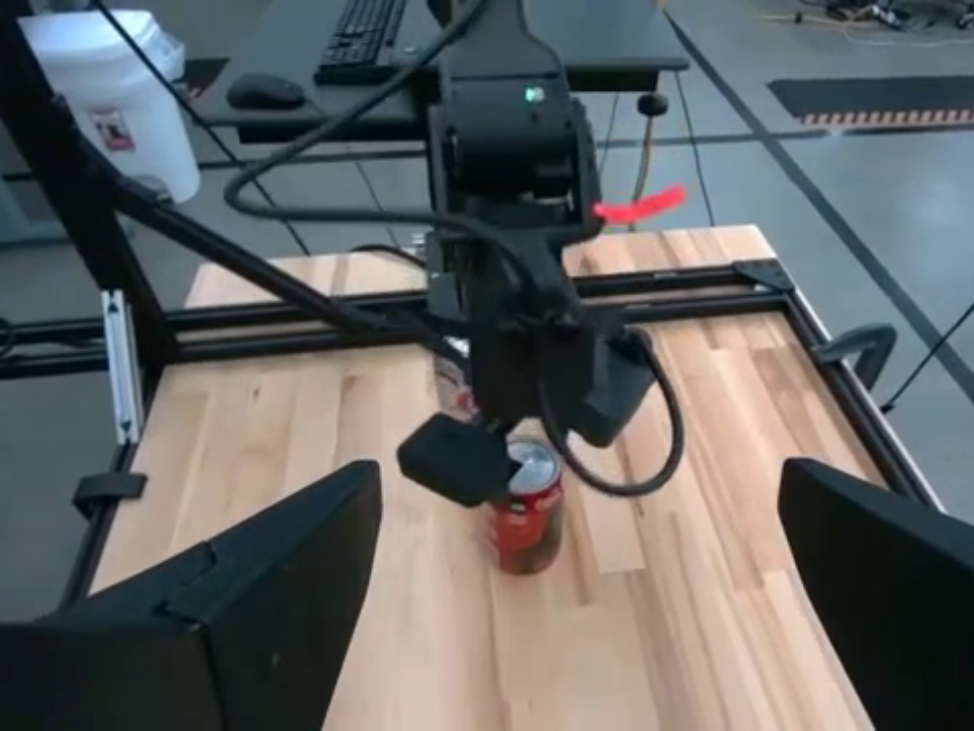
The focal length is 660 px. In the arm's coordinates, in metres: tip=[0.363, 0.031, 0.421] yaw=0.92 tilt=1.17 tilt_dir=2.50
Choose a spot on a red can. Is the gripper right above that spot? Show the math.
Red can: pixel (524, 516)
Where the gripper would land: below the image
Gap right in the image ≈ -0.014 m
Gap up in the image ≈ 0.218 m
Image right, in the arm's axes = (cos(yaw), sin(yaw)) = (cos(0.92), sin(0.92)) = (0.606, 0.796)
Image up, in the arm's axes = (-sin(yaw), cos(yaw)) = (-0.796, 0.606)
Move = gap right * image right + gap up * image up = -0.014 * (0.606, 0.796) + 0.218 * (-0.796, 0.606) = (-0.182, 0.121) m
New position = tip + move = (0.363, 0.031) + (-0.182, 0.121) = (0.181, 0.152) m
Distance to move = sqrt((-0.182)^2 + 0.121^2) = 0.219 m
Lined up (within 0.02 m)? 0.219 >= 0.02, so no
